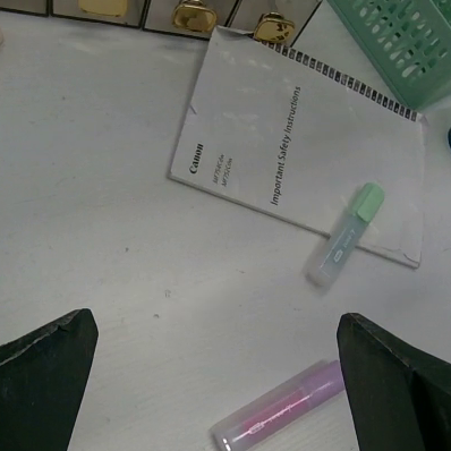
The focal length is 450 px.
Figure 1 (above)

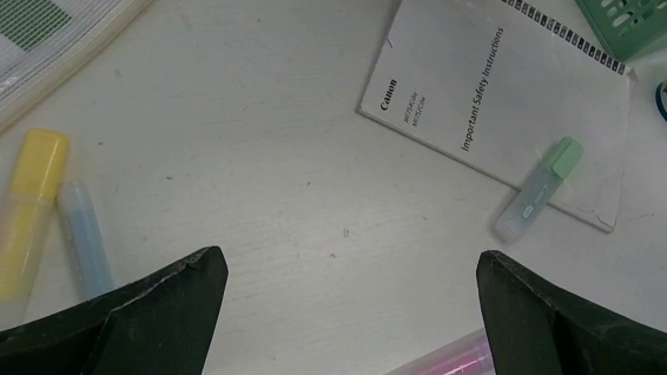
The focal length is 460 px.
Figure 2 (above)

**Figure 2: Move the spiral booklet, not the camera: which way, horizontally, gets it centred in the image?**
left

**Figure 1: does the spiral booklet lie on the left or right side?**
right

